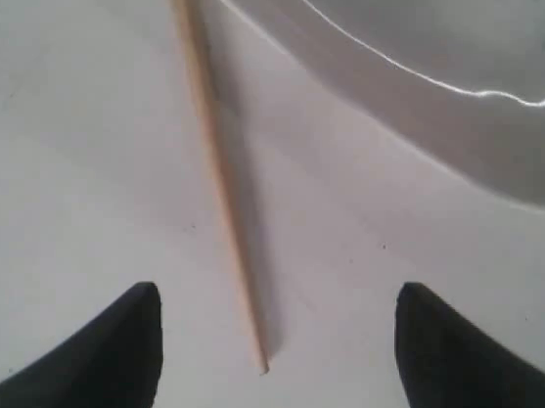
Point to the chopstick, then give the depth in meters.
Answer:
[217, 180], 0.164 meters

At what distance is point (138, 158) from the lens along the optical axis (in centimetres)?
16.2

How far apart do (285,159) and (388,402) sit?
3.74 inches

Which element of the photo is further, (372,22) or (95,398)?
(372,22)

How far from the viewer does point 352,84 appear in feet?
0.53

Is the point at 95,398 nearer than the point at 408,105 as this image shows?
Yes

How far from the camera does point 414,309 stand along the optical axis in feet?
0.35

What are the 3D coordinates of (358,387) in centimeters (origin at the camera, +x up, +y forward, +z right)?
(-6.6, 17.6, 3.1)

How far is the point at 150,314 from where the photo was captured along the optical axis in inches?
4.24

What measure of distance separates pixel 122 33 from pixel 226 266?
0.09 meters

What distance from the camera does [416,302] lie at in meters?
0.10

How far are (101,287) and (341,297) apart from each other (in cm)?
8.3

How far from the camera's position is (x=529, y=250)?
17.4cm

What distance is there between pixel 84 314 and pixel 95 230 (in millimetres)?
29

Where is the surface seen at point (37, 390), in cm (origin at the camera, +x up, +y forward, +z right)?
(-2.8, 7.3, -3.5)

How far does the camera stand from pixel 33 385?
7.5cm

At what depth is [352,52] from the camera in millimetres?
159

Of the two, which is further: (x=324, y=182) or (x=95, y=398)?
(x=324, y=182)
